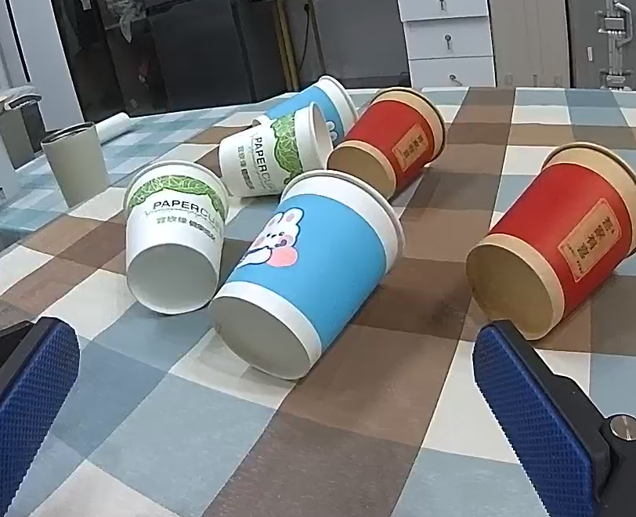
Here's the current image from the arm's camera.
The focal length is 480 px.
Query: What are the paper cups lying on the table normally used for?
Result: They are normally used for holding and serving beverages.
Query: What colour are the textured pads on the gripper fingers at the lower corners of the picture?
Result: The textured pads are blue.
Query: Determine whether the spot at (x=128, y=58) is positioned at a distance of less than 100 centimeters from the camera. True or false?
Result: false
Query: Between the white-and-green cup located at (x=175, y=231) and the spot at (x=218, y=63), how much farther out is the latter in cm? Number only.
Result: 186.1
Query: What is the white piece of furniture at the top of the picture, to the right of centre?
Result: A set of drawers
